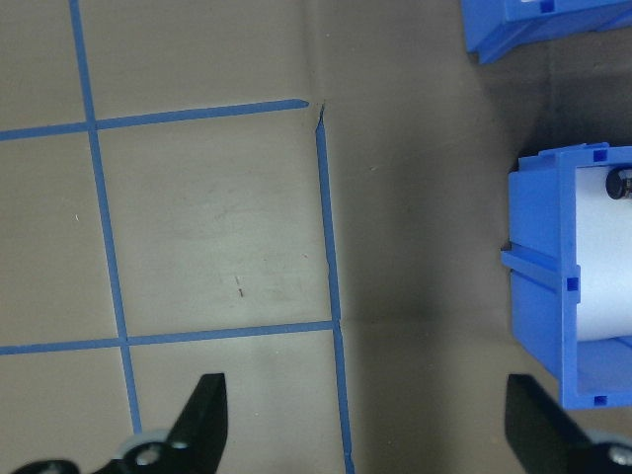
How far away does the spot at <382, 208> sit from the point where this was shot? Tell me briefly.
Looking through the camera, the spot at <382, 208> is about 47.5 centimeters away.

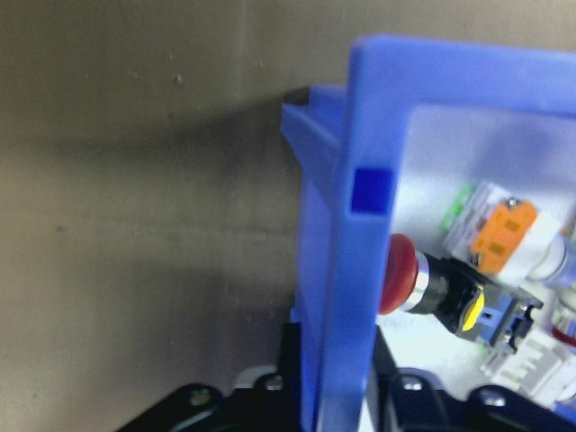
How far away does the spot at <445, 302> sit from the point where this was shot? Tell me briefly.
Looking through the camera, the spot at <445, 302> is about 19.6 centimeters away.

